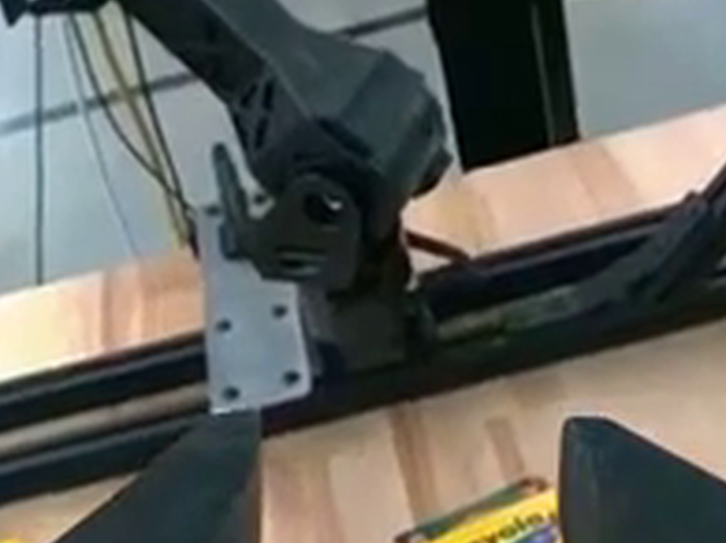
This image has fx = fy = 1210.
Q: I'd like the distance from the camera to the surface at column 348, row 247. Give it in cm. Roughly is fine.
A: 52
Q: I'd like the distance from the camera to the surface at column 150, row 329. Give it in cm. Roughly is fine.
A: 67
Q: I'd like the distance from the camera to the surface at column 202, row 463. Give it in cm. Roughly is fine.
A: 9
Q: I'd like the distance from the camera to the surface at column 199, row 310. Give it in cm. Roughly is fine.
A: 67
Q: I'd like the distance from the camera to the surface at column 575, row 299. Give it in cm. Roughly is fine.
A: 58
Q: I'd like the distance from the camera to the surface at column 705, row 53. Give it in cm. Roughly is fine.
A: 235
